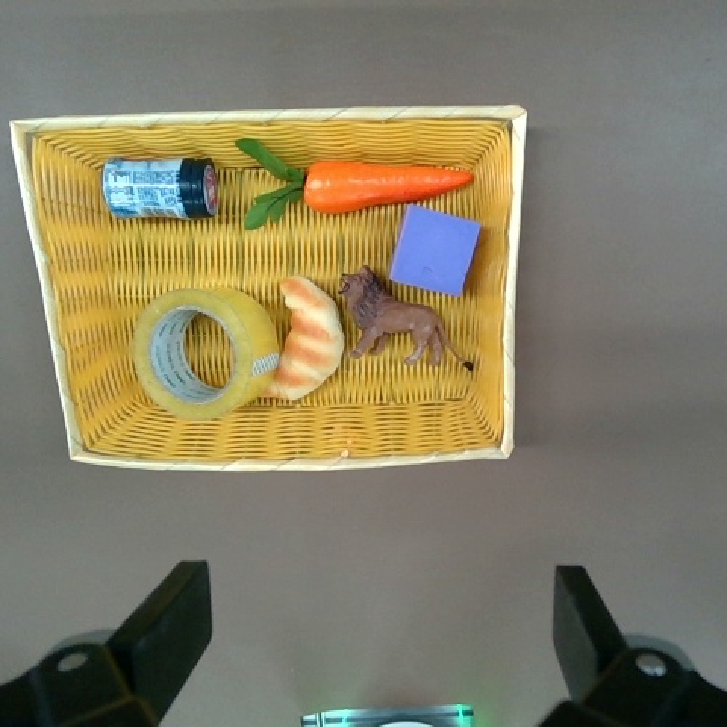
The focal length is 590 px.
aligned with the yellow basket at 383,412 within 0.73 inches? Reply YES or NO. NO
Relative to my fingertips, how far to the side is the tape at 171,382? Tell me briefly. For the tape at 171,382: 8.1 inches left.
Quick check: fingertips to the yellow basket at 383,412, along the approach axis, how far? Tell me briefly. 15.4 inches ahead.
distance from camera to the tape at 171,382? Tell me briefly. Approximately 19.8 inches.
